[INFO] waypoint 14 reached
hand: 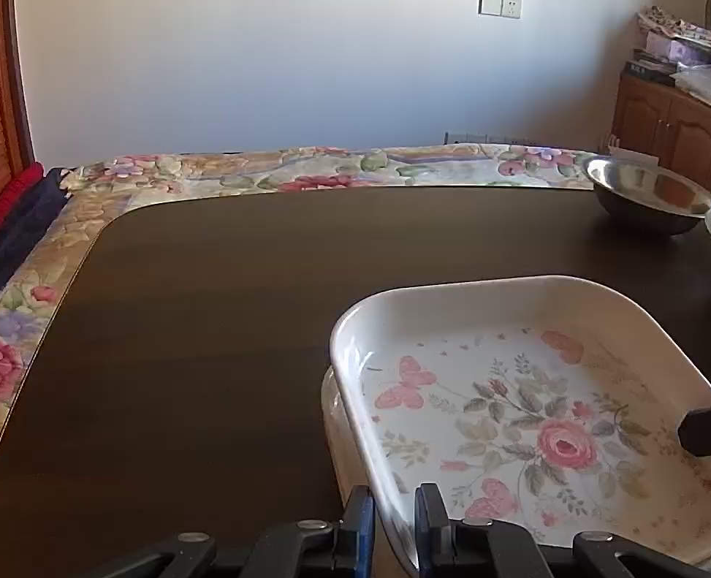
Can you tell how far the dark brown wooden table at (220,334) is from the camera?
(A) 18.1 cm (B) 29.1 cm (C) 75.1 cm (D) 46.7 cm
(B) 29.1 cm
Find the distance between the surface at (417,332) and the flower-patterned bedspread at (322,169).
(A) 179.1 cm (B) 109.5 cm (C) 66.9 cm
(B) 109.5 cm
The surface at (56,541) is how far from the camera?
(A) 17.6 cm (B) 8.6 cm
(A) 17.6 cm
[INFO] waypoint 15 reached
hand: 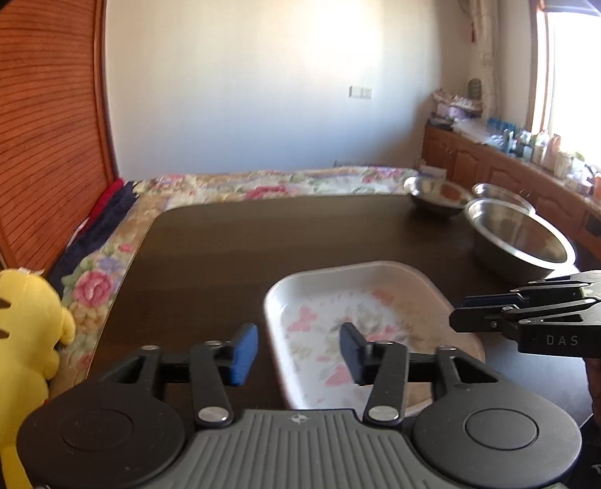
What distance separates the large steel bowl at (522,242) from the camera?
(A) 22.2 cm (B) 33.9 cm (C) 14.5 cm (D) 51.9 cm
(B) 33.9 cm
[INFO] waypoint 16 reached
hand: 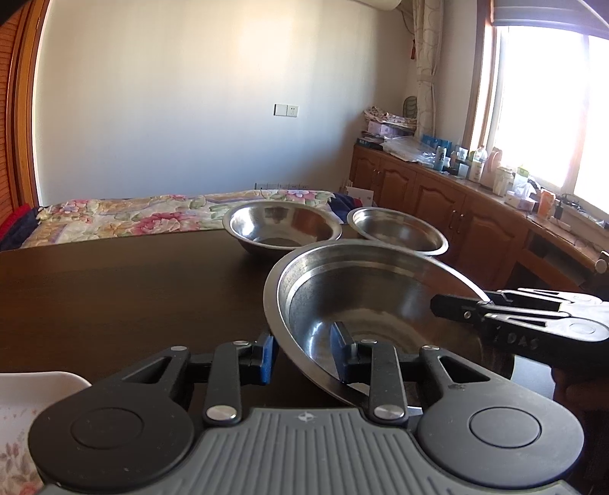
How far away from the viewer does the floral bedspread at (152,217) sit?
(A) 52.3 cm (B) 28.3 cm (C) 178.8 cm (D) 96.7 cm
(D) 96.7 cm
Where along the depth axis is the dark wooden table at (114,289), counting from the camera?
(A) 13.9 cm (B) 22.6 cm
(B) 22.6 cm
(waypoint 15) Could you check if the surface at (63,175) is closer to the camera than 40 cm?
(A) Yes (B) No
(B) No
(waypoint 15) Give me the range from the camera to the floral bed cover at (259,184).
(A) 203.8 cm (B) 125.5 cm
(B) 125.5 cm
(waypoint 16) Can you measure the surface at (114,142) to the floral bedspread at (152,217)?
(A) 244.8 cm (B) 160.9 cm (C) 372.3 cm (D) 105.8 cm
(D) 105.8 cm
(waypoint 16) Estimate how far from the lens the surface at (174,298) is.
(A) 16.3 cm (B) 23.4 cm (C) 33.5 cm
(B) 23.4 cm
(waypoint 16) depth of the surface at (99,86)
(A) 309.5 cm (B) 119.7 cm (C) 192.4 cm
(B) 119.7 cm
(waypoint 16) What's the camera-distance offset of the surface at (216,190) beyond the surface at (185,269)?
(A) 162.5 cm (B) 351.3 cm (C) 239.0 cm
(A) 162.5 cm
